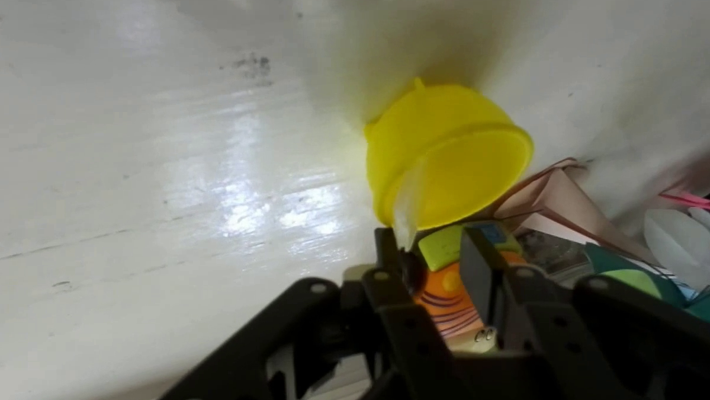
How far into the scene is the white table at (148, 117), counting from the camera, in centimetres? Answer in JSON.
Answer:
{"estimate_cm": 12.6}
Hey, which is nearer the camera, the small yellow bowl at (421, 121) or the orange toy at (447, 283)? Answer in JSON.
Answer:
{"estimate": "small yellow bowl"}
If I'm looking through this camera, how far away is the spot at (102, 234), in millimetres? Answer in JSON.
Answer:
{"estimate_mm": 167}
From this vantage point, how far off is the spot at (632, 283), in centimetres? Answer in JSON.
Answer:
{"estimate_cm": 20.2}
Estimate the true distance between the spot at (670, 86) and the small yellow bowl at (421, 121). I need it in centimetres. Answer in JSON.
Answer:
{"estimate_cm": 15.3}
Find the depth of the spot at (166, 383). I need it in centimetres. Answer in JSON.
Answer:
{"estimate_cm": 37.0}
